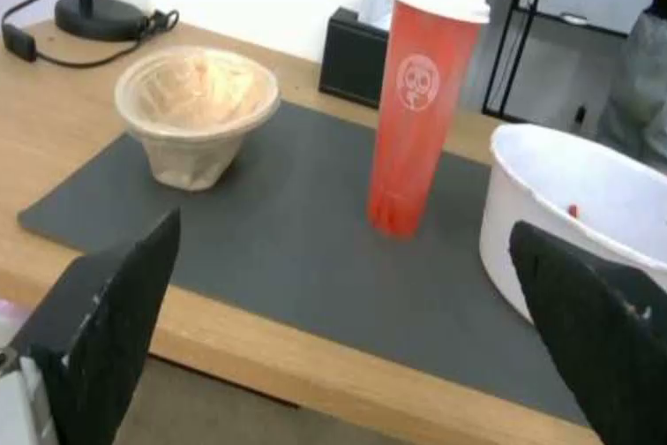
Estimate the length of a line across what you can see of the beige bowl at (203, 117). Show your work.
Actual size ≈ 13.8 cm
Edges: (138, 62), (239, 147)
Apparent size = √((239 − 138)² + (147 − 62)²) = 132 px
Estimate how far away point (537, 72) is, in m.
3.117
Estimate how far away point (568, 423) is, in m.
0.321
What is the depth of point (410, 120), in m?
0.400
